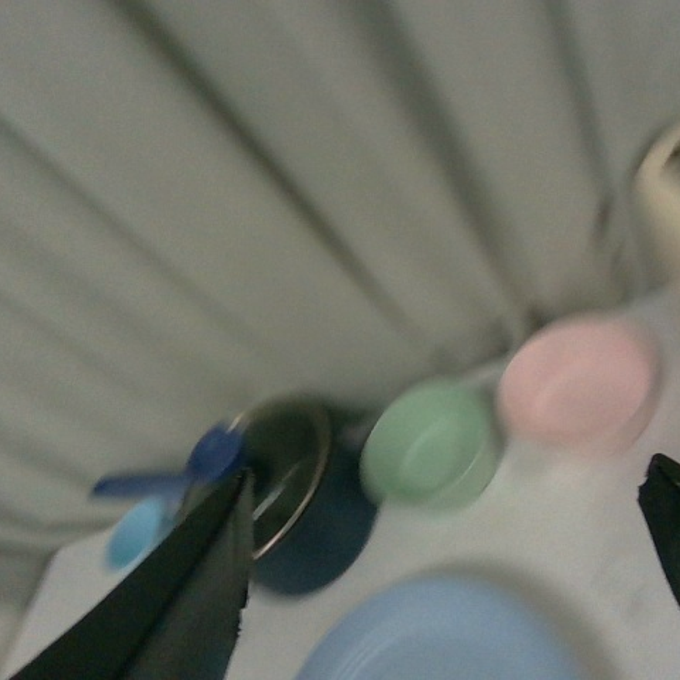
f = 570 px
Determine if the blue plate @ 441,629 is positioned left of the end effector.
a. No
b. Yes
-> a
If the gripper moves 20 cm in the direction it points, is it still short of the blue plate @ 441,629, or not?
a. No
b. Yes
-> a
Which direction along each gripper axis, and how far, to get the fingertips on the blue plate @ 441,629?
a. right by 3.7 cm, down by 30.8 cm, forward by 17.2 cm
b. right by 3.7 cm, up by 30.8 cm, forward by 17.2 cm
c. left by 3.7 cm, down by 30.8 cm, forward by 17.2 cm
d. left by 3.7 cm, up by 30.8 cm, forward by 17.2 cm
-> a
